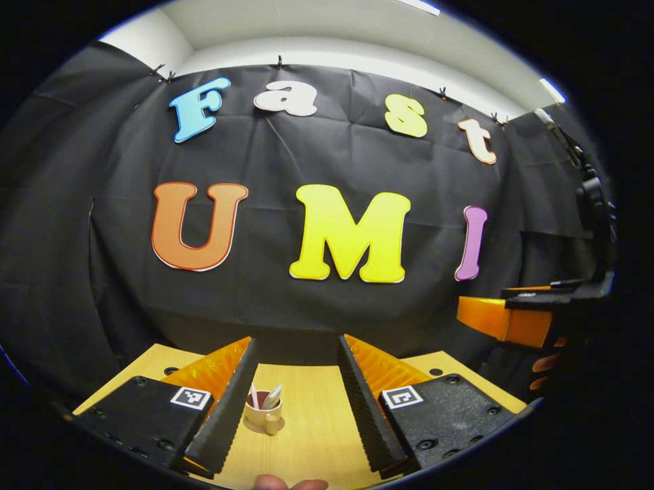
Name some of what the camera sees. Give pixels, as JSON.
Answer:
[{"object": "pale wooden counter", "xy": [310, 442]}, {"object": "small beige handled cup", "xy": [263, 415]}]

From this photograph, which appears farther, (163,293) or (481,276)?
(481,276)

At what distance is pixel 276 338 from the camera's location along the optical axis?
0.569m

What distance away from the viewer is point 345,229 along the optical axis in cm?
60.3

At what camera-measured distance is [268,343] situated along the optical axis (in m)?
0.564

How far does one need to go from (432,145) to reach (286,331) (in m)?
0.893

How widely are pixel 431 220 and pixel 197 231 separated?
0.717m

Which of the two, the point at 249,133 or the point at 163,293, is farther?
the point at 249,133

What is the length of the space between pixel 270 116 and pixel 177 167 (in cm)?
35.8

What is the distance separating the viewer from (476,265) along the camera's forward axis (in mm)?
669

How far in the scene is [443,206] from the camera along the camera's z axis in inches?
25.82

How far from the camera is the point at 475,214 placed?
2.161 ft

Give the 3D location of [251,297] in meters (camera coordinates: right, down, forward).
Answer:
(-0.206, 0.165, 0.556)

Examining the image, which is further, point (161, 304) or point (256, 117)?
point (256, 117)

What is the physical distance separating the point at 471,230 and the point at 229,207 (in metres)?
0.807

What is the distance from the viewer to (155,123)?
1.514 ft

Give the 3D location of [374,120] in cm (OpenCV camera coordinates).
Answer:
(18.1, -49.7, 63.6)

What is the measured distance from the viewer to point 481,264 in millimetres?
699
